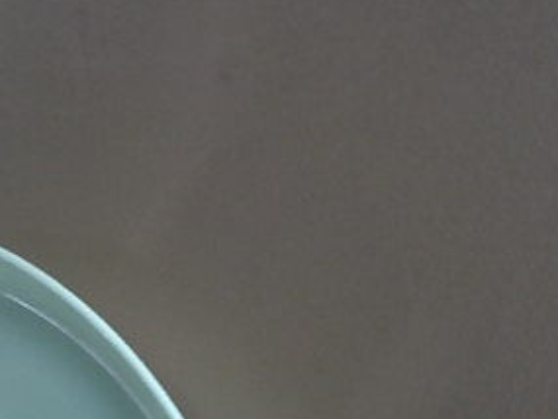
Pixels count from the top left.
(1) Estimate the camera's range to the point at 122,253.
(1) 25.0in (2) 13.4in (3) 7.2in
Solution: 3
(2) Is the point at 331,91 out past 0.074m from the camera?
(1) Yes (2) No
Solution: 1
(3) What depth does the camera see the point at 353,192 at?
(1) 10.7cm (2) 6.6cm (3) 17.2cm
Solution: 3
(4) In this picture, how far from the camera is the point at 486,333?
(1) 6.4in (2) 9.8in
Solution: 1
